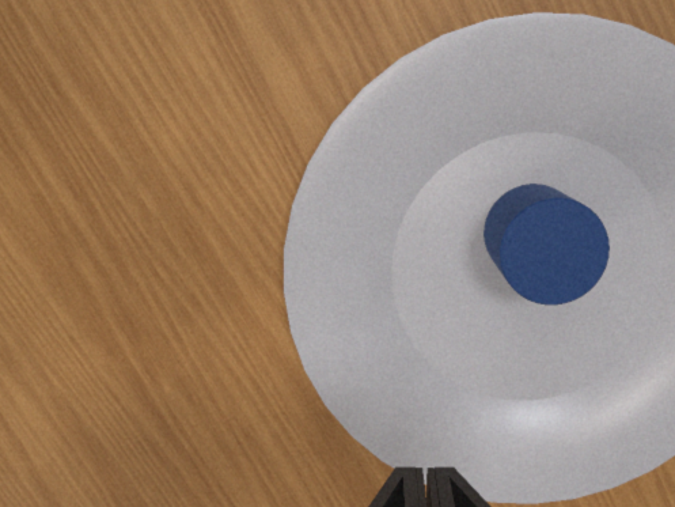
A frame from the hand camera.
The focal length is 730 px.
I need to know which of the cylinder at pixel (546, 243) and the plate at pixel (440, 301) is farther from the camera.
the plate
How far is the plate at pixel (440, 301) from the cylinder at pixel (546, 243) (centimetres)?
~5.7 cm
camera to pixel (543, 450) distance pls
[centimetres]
~28.4 cm
